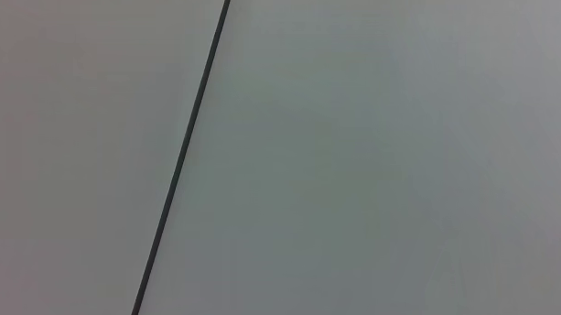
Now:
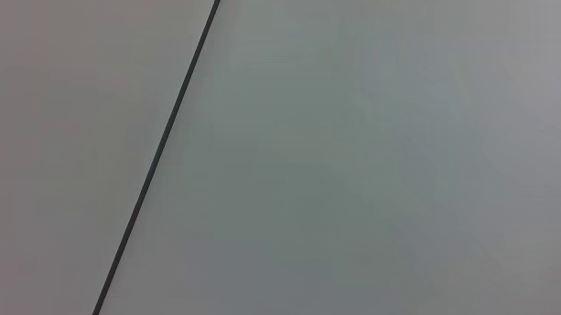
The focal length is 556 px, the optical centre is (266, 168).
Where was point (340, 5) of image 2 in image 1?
out of view
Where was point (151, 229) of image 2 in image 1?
[195, 201]
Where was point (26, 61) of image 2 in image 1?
[45, 28]
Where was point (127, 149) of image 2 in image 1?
[162, 117]
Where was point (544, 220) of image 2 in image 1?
out of view
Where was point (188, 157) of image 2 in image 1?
[227, 120]
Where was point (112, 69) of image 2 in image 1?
[138, 29]
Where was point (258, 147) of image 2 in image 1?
[303, 105]
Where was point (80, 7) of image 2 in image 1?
out of view
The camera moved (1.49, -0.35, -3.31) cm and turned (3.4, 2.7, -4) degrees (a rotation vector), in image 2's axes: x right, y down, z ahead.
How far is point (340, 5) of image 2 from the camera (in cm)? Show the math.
In image 1: out of view, so can't triangulate
Depth by eye ≈ 44.0 cm
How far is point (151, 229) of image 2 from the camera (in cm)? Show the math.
In image 1: (195, 201)
Lens distortion: small
With the camera's turn undone = (195, 201) rotated by (-3.4, -2.7, 4) degrees = (164, 229)
Shift in x = 164 - 151 = 13 px
Pixels from centre = 164 - 266 = -102 px
Depth = (focal length · move right - pixels from centre · move ahead) / shift = (556 · 1.49 - (-102) · (-3.31)) / 13 = (828.44 - 337.62) / 13 = 490.82 / 13 = 37.8 cm
